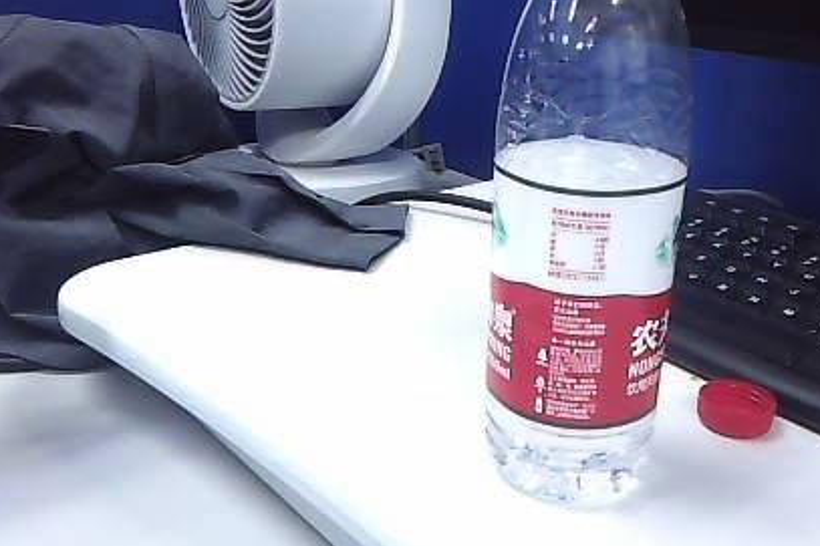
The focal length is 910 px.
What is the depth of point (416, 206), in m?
0.68
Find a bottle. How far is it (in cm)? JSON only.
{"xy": [595, 105], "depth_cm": 28.8}
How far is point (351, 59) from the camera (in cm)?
71.9
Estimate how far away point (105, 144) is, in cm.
58.9
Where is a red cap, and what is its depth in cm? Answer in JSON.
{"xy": [738, 407], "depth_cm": 39.5}
